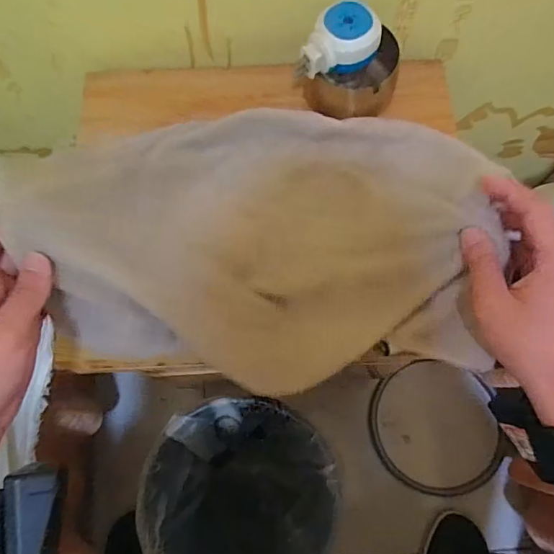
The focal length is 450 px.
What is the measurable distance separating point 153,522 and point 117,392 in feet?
1.116

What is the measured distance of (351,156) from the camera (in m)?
0.468

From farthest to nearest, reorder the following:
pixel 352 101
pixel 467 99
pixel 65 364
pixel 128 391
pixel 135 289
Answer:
pixel 128 391 → pixel 467 99 → pixel 352 101 → pixel 65 364 → pixel 135 289

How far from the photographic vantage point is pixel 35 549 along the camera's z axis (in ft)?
0.912

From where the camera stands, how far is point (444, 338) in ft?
1.180

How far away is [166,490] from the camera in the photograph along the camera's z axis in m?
0.578

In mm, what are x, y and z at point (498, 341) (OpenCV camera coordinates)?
(153, 45, 305)

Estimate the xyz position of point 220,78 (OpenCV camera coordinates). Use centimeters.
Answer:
(-6.3, -22.4, 52.9)

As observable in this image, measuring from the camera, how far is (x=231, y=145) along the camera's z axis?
1.543 feet

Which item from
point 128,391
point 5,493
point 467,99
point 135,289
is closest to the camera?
point 5,493

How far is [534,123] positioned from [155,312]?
1.960 ft

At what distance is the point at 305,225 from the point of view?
438 mm

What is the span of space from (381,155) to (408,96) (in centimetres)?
11.3

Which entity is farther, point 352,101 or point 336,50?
point 352,101

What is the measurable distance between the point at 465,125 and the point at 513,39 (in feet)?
0.384

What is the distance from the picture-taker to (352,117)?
0.480 metres

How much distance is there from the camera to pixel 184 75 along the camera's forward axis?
1.732 ft

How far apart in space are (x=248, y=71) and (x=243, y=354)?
1.115 ft

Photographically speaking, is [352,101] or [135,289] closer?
[135,289]

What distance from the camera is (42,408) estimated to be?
0.566 m

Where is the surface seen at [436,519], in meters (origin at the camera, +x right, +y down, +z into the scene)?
(0.278, 0.422, 0.754)
